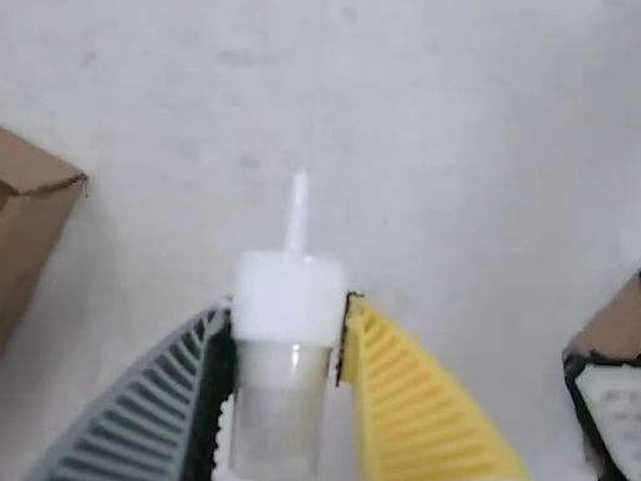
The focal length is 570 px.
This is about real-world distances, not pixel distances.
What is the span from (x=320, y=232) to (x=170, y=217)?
63 millimetres

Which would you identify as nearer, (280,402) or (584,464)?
(280,402)

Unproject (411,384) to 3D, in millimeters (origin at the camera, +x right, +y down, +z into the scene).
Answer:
(16, 26, 103)

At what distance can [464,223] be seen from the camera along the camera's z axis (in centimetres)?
23.2

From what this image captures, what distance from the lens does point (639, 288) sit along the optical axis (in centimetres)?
23.3

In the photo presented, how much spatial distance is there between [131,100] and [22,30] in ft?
0.162

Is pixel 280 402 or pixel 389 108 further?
pixel 389 108

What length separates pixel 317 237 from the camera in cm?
23.5

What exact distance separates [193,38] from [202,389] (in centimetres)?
15.8

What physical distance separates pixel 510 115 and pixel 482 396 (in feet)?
0.390

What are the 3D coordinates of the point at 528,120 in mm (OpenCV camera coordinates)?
(80, -46, 222)

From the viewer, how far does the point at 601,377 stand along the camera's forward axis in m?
0.230

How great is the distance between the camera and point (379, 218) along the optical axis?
232 mm

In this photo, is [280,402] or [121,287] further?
[121,287]

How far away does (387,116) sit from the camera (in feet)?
0.730

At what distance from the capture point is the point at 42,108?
22.5 cm

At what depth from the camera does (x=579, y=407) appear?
0.240 metres

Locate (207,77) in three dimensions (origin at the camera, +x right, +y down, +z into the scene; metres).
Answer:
(-0.044, -0.064, 0.220)

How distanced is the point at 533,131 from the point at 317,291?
0.145 m

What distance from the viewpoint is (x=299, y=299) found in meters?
0.114
